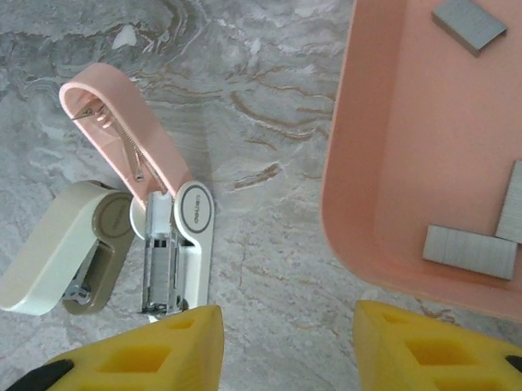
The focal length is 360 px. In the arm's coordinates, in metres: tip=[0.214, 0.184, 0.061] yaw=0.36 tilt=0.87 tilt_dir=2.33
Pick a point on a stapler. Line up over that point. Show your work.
Stapler: at (186, 230)
Spot straight below the gripper: (341, 316)
Gap right in the picture ≈ -0.057 m
Gap up in the picture ≈ 0.034 m
Picture right, in the arm's axes = (cos(yaw), sin(yaw)) = (cos(0.36), sin(0.36)) = (0.936, 0.352)
Picture up, in the arm's axes = (-sin(yaw), cos(yaw)) = (-0.352, 0.936)
Move = gap right × picture right + gap up × picture up = -0.057 × (0.936, 0.352) + 0.034 × (-0.352, 0.936) = (-0.065, 0.012) m
Goal = tip + move = (0.214, 0.184) + (-0.065, 0.012) = (0.149, 0.196) m
Length of the move = √((-0.065)² + 0.012²) = 0.066 m
Lined up to begin with (within 0.02 m)? 0.066 ≥ 0.02, so no
